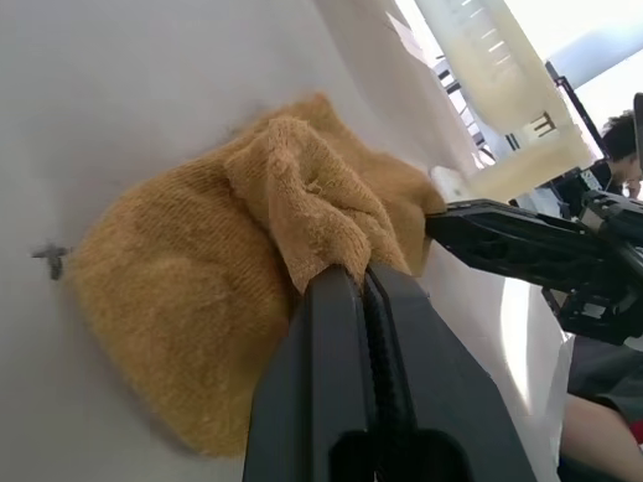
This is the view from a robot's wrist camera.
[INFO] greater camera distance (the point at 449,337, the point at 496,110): the point at 496,110
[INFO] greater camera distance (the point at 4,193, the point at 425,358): the point at 4,193
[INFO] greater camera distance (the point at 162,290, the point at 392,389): the point at 162,290
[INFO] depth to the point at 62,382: 3.5 in
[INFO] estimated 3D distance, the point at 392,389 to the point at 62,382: 2.4 in
